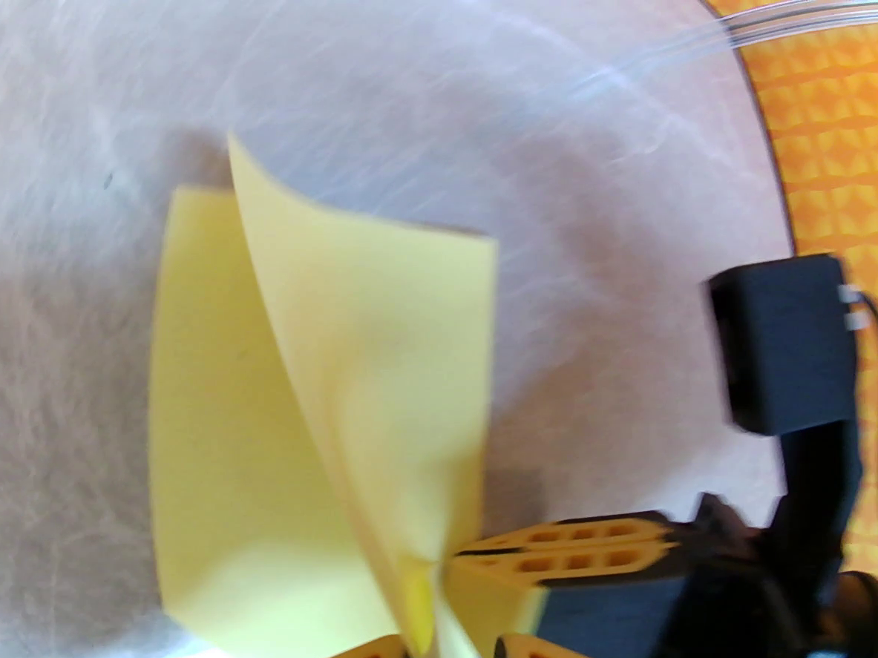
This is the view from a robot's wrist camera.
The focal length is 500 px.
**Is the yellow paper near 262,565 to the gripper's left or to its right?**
left

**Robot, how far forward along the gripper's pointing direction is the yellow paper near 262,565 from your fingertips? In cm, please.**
approx. 2.4 cm

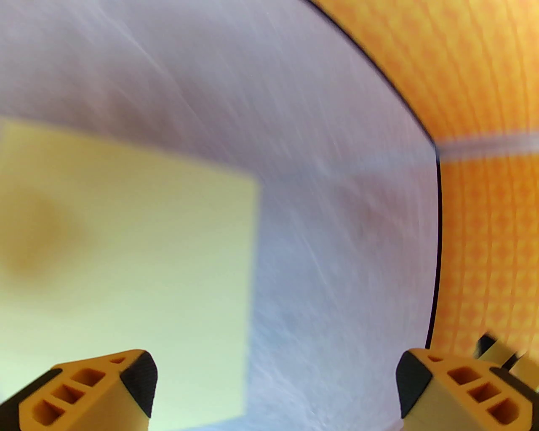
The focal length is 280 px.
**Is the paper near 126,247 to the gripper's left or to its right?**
left

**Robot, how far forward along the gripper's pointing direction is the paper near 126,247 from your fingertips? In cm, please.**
approx. 7.1 cm

